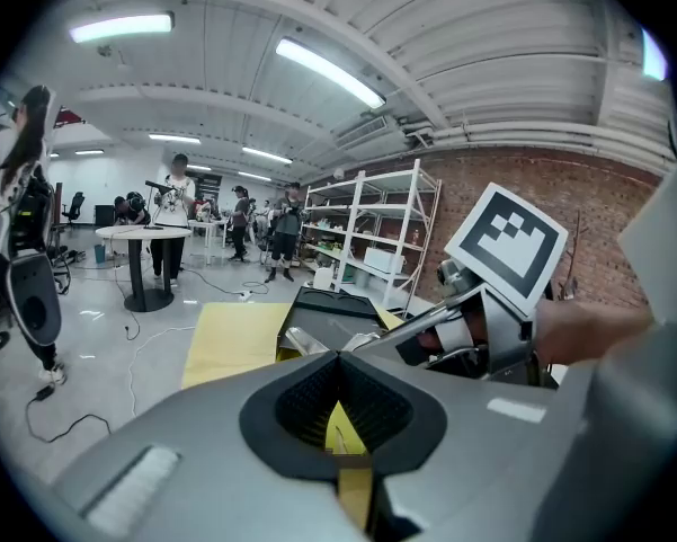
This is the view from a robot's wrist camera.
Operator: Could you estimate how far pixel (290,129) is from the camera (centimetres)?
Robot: 899.9 centimetres
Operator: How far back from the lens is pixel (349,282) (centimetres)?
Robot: 1005.5 centimetres
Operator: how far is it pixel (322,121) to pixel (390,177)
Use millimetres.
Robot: 5642 millimetres
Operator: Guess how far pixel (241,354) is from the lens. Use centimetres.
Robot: 103.5 centimetres
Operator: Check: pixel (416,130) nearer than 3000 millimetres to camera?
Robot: no
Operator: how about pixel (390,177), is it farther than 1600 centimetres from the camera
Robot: no
